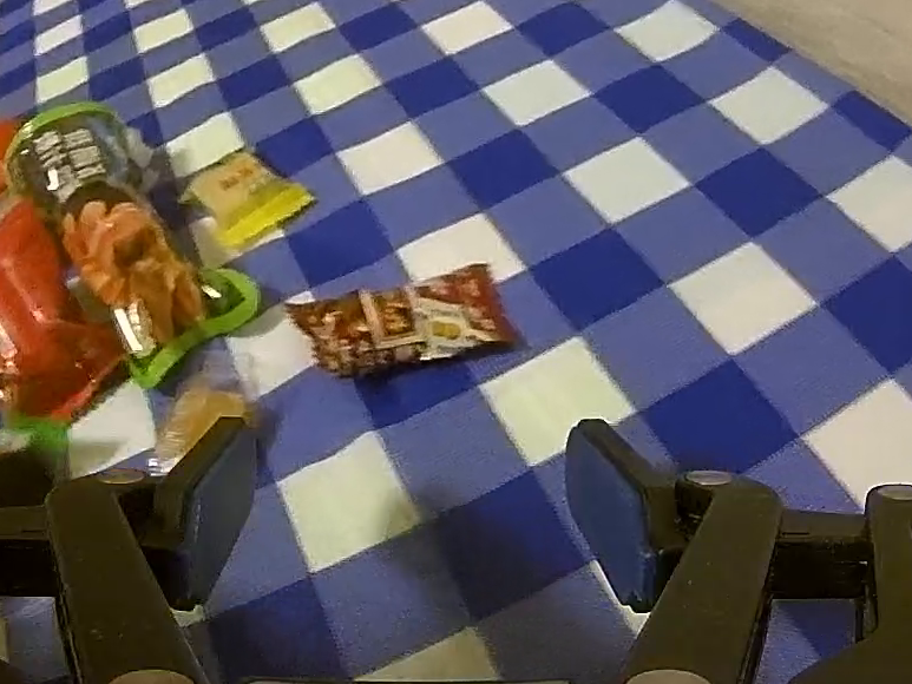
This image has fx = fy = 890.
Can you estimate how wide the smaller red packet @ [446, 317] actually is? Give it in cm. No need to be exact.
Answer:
Probably around 2 centimeters.
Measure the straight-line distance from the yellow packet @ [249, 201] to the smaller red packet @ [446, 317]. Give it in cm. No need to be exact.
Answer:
The distance is about 9 centimeters.
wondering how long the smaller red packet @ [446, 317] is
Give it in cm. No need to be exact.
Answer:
I'd guess 5 centimeters.
